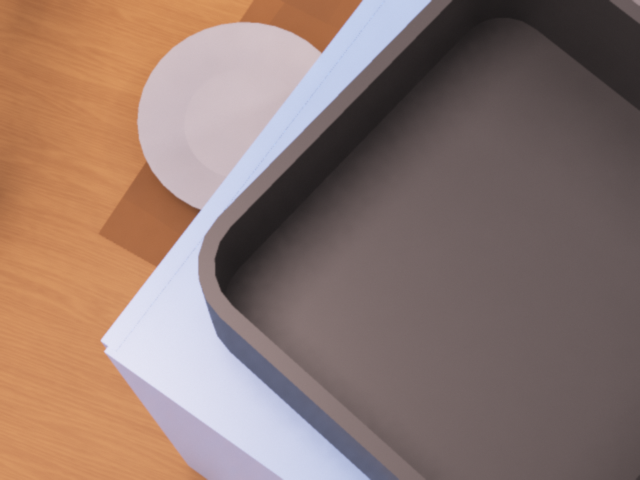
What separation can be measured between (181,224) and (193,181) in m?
0.043

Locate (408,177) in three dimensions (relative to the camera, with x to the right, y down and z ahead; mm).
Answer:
(49, -34, 673)

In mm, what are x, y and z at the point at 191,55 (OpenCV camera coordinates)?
(-128, -184, 1219)

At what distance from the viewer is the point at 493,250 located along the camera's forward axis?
0.661 meters

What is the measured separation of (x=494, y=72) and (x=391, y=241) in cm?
11.7

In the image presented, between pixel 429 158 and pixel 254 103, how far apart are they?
22.07 inches

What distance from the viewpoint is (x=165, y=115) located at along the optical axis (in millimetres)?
1203

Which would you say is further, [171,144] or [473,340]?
[171,144]

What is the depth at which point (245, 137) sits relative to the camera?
1204 mm

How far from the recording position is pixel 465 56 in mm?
695

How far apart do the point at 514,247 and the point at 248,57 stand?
2.034ft

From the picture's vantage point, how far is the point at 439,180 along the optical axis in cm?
67.2

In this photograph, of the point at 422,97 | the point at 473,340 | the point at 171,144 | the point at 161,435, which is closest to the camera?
the point at 473,340

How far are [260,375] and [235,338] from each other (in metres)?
0.045

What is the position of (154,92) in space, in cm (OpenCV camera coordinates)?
(-16.3, -14.5, 120.5)

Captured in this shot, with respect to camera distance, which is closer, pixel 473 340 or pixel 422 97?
pixel 473 340

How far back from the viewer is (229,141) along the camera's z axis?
1203 mm

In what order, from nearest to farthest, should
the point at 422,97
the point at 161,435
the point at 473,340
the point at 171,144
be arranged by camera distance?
the point at 473,340
the point at 422,97
the point at 161,435
the point at 171,144

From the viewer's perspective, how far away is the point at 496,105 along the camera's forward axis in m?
0.686

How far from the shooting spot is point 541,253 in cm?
66.1

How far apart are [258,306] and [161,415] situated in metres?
0.168

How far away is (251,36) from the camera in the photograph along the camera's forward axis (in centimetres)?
122.5
